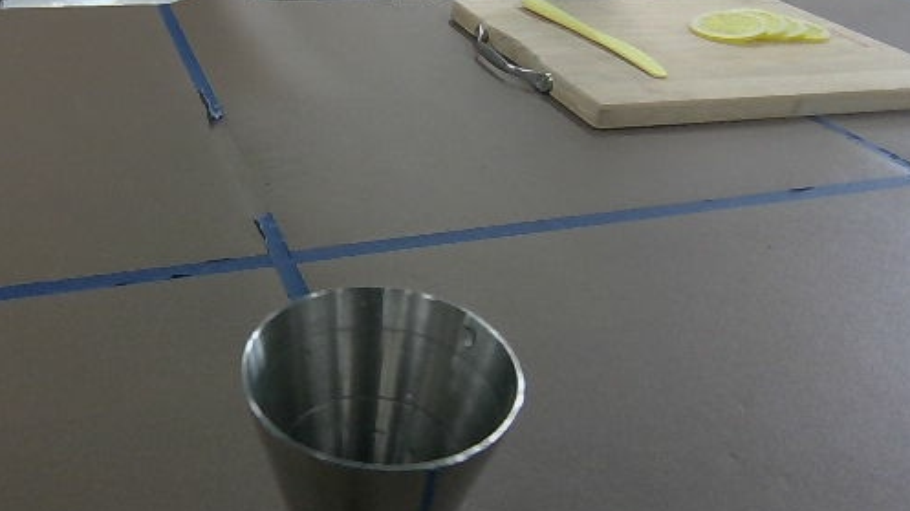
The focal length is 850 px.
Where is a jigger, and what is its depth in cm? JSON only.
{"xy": [385, 392], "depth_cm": 16.7}
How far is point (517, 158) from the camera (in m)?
0.499
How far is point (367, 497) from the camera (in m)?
0.132
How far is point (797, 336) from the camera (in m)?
0.361
